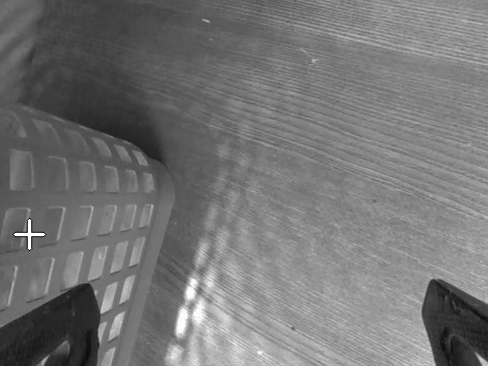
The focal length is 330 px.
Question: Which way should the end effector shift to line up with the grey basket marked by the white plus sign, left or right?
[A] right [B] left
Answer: B

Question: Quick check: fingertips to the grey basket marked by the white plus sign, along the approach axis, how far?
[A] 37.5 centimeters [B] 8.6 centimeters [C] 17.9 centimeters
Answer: B

